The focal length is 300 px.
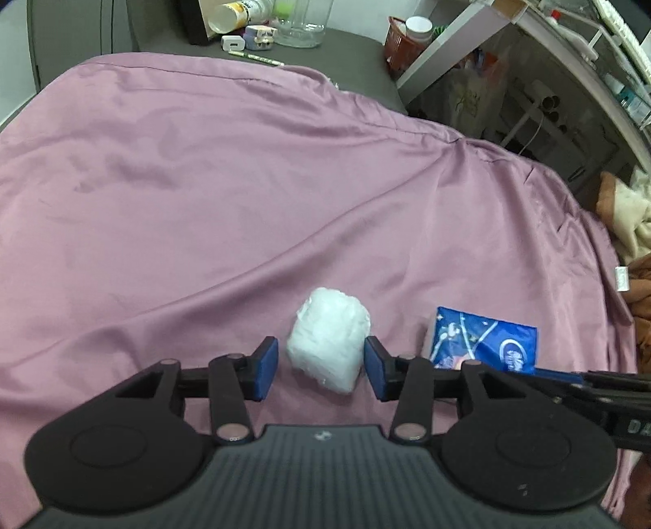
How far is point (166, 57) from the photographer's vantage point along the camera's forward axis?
0.834ft

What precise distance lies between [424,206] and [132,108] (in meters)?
0.269

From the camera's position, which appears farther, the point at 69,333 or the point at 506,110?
the point at 506,110

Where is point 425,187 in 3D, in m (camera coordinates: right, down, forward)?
(0.090, -0.072, 0.245)

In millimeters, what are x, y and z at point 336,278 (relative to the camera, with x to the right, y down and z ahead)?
(9, 4, 186)

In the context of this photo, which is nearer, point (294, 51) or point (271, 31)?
point (271, 31)

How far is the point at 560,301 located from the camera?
0.852 ft

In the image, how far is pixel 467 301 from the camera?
0.676 feet

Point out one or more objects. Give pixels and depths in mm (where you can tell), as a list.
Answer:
- pink sheet (243, 183): 199 mm
- tipped paper cup (229, 16)
- glass jar (303, 20)

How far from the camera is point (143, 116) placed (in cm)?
19.9

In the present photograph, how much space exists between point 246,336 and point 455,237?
17.9 centimetres

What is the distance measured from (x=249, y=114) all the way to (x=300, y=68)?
136 millimetres

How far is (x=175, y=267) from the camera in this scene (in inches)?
6.24

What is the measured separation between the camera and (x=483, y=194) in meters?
0.269

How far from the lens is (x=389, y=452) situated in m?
0.052

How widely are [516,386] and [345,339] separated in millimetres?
80

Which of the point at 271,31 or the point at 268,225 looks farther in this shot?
the point at 271,31

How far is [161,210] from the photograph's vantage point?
0.172 m
